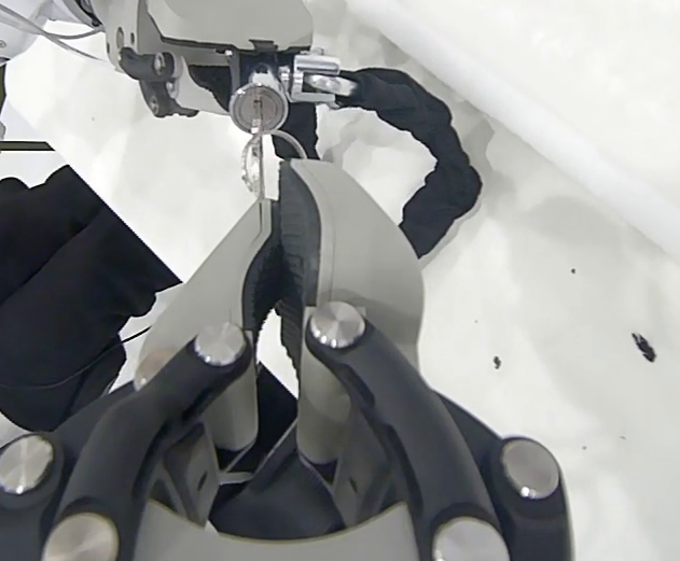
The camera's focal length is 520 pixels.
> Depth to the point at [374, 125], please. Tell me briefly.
Approximately 31.3cm.
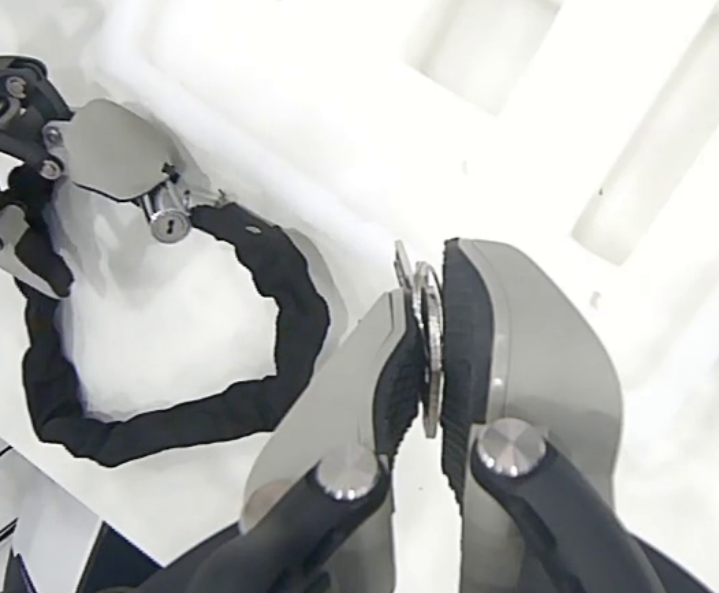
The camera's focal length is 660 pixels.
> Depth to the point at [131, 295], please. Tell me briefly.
Approximately 39.0cm.
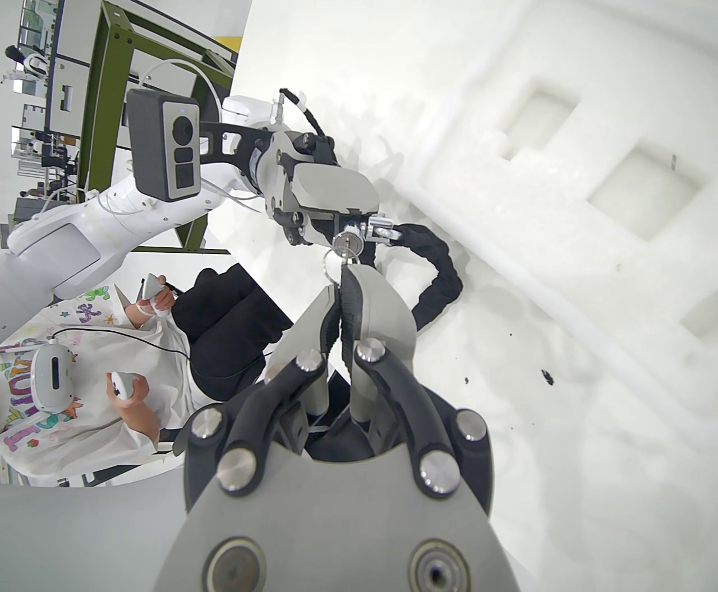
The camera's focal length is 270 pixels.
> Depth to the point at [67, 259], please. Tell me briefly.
Approximately 34.5cm.
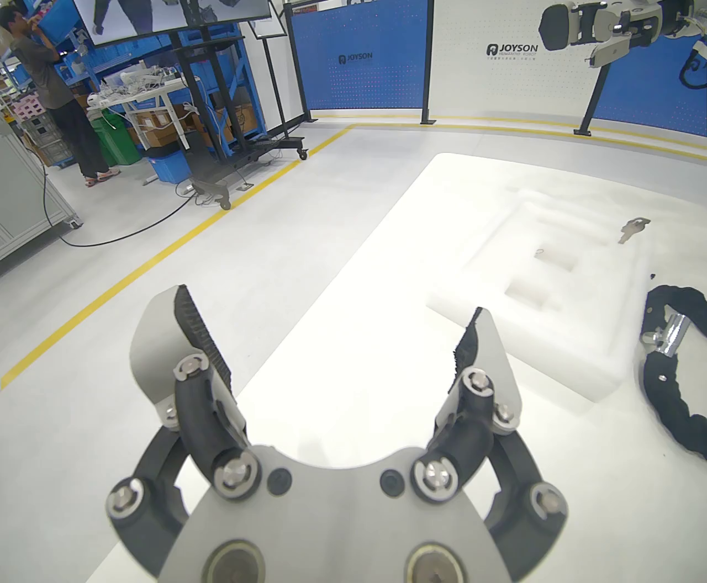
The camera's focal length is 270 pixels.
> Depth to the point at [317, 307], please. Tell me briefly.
Approximately 35.9cm.
